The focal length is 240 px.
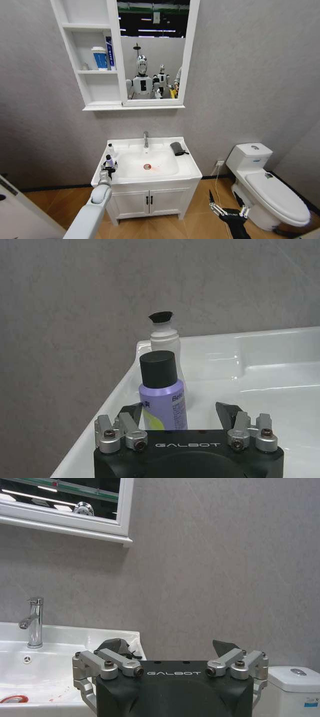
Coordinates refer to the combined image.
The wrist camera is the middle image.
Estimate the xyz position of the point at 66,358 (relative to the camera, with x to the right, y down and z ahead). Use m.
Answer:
(-0.225, 0.000, 0.572)

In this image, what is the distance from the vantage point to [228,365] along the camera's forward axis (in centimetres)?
45.7

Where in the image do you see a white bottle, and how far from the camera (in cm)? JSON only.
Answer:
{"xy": [165, 339], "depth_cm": 32.5}

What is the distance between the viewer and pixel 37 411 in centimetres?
63.5

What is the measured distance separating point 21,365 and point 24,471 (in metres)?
0.35

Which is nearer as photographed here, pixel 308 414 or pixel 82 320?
pixel 308 414

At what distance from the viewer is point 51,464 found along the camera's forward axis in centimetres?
69.6

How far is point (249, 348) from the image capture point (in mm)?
469

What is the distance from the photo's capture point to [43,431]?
655mm

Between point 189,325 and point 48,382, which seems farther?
point 48,382

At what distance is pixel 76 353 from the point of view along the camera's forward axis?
1.846 ft

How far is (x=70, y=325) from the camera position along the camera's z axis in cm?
54.1

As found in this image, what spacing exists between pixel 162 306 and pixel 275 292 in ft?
0.75

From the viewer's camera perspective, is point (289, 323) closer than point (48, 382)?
Yes

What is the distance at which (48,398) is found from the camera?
0.62 m

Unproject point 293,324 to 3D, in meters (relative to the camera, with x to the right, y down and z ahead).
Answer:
(0.274, -0.070, 0.471)

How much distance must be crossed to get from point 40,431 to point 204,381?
19.27 inches

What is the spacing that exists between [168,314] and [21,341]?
1.389 feet

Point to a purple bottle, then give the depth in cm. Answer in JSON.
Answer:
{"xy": [162, 391], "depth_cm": 21.1}
